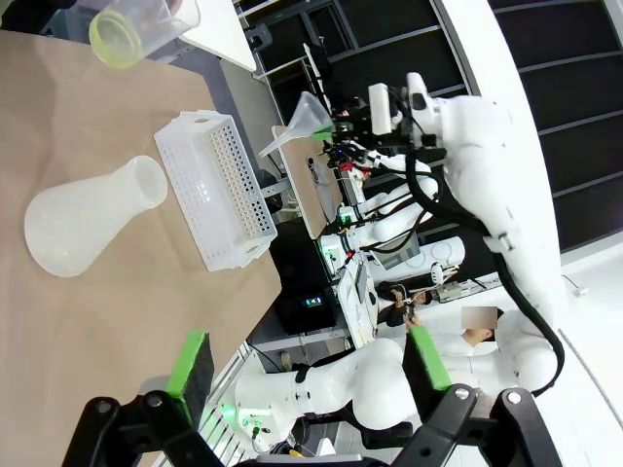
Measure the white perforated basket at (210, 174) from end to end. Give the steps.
Physical span: about 29.4 cm
Opposite edges: (187, 112), (246, 264)
Span in the image = sqrt((246 - 187)^2 + (264 - 112)^2) = 163 px
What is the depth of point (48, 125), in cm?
34.4
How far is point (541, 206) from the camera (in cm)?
405.2
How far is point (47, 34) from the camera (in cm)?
87.3
